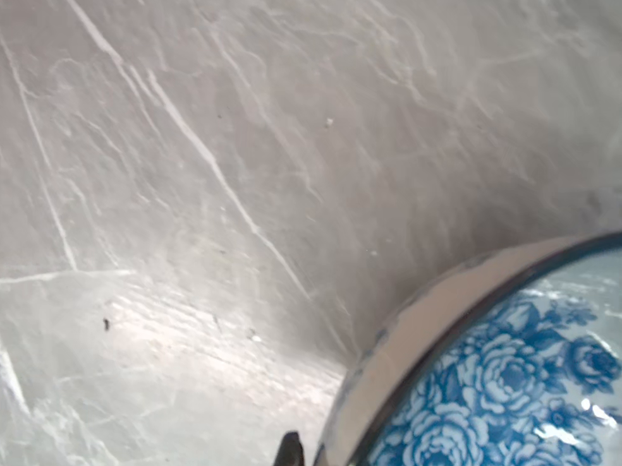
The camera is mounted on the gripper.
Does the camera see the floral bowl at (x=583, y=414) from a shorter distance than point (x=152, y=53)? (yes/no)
Yes
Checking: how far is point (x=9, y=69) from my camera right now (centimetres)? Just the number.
13.9
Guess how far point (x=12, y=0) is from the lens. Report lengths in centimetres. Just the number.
13.6
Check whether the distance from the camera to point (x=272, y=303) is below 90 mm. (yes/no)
No
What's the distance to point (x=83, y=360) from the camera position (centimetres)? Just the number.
15.1
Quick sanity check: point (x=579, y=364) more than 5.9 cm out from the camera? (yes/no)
Yes
